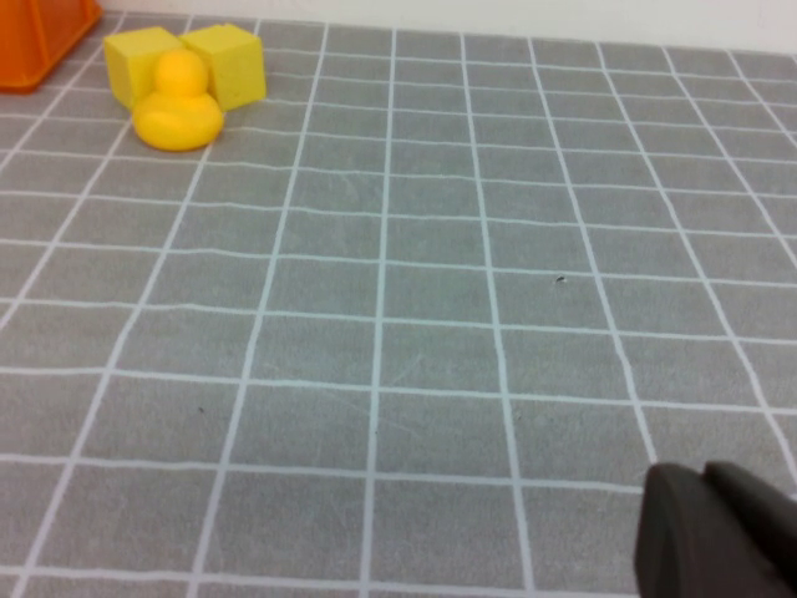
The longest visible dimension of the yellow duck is 2.2 inches.
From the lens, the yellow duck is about 16.3 inches away.
